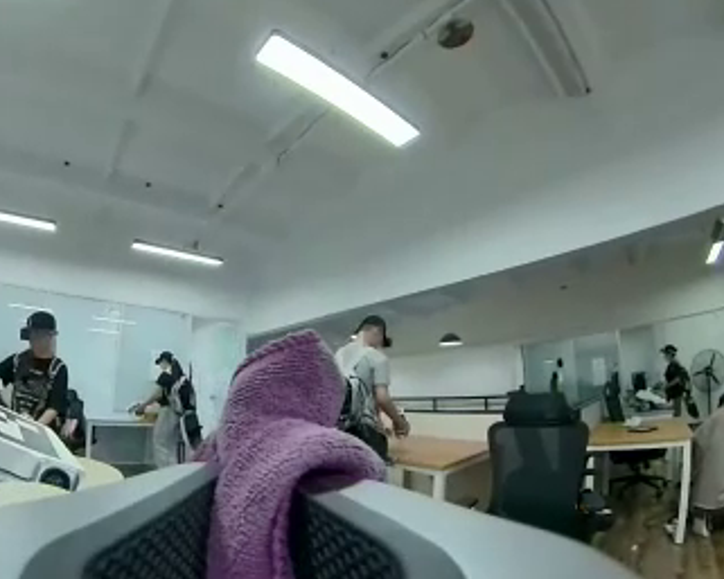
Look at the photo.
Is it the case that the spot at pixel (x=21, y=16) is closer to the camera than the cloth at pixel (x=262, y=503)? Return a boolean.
False

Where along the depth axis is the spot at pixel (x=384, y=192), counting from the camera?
~13.4ft

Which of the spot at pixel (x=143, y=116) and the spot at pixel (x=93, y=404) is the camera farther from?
The spot at pixel (x=93, y=404)

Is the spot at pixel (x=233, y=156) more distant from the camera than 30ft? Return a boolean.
False

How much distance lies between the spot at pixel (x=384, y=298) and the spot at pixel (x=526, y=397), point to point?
~7.3ft

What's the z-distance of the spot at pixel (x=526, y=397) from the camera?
~6.0ft

